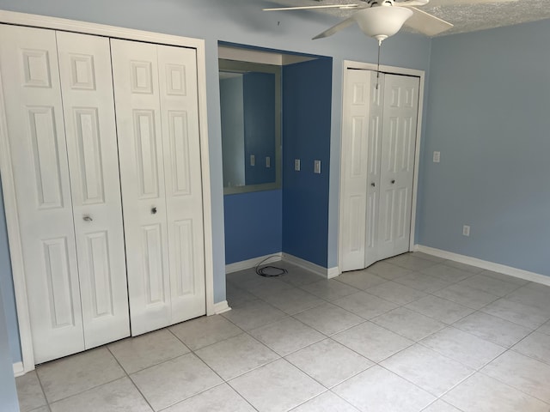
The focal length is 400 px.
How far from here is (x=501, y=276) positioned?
3941 millimetres

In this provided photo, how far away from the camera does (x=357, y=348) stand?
269 cm

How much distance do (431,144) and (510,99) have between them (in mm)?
905

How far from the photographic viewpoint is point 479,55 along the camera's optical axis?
395cm

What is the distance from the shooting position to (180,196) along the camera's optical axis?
9.39 ft

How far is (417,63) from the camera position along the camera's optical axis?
167 inches

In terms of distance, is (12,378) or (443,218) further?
(443,218)

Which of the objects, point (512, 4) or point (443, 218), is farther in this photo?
point (443, 218)

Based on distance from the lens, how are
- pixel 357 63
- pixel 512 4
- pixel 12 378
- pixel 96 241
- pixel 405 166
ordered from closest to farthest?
pixel 12 378, pixel 96 241, pixel 512 4, pixel 357 63, pixel 405 166

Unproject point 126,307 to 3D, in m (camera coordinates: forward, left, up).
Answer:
(2.75, 1.02, -0.70)

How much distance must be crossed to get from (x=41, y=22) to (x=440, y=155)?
12.6 ft

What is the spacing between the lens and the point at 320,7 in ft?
8.87

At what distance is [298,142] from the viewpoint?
160 inches

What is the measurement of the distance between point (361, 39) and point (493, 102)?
1459 mm

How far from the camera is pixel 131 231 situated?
2.69 metres

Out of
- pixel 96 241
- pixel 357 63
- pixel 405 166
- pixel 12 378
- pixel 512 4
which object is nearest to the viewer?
pixel 12 378

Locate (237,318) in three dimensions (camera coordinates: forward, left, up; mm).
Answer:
(3094, 290, -877)

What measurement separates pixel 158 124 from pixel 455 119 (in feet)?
10.3

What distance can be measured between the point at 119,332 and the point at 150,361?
14.6 inches

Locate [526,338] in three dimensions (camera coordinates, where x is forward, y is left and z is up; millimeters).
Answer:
(2797, -1763, -931)

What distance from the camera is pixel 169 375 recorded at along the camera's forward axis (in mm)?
2395

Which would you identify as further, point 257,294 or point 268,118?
point 268,118

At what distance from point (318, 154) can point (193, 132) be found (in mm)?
1421
